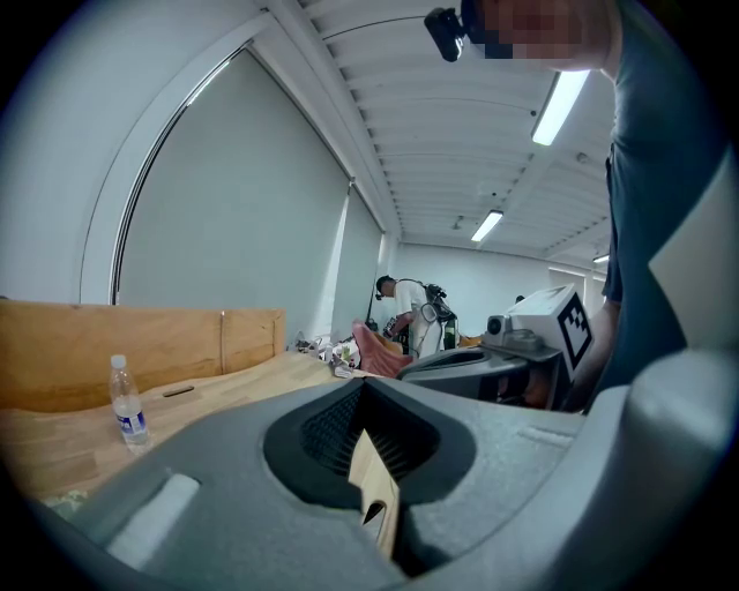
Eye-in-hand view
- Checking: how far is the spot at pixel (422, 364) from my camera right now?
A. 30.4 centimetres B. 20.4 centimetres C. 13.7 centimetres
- C
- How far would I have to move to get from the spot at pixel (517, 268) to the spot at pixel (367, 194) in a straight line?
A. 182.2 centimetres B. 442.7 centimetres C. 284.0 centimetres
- B
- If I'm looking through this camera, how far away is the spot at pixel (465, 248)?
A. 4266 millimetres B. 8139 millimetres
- A
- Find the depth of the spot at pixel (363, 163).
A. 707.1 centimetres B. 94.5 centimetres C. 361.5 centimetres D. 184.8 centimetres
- D
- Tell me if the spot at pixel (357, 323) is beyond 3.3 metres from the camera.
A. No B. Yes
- A
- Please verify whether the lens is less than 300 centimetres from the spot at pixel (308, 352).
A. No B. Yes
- B
